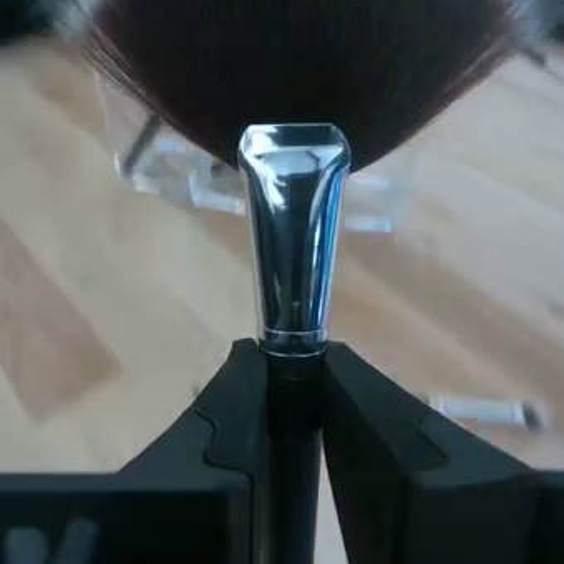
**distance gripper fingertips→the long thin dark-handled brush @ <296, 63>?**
About 0.056 m.

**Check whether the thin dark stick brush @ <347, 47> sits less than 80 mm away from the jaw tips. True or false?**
True.

